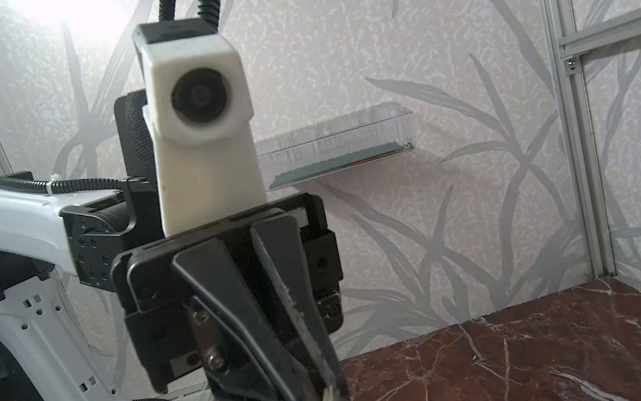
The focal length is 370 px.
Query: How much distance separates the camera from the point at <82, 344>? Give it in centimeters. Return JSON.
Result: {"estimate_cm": 41.4}
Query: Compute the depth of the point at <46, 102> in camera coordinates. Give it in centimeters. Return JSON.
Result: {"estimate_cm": 67.2}
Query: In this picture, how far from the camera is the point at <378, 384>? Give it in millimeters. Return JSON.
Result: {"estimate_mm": 587}
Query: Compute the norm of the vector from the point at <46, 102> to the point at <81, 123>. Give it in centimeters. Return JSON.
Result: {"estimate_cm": 6.8}
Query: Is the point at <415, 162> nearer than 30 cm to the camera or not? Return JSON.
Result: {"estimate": false}
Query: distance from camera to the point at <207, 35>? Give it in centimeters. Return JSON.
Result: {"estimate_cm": 13.8}
